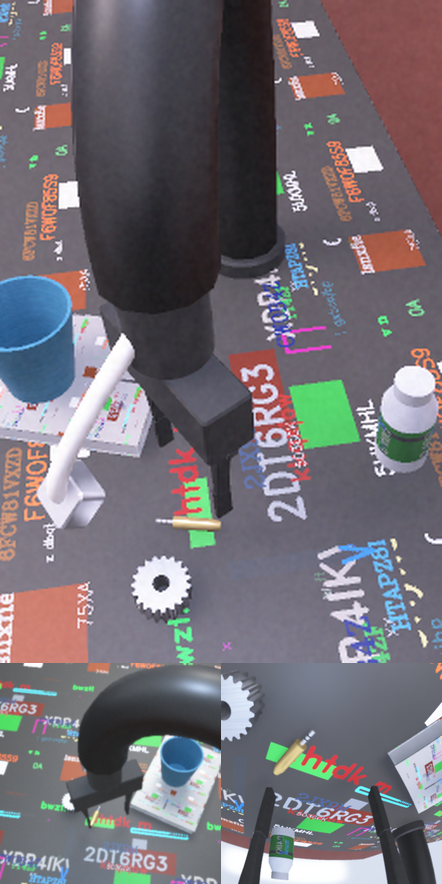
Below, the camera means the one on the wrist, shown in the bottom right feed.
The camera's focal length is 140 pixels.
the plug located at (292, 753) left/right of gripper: left
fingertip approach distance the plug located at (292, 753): 14 mm
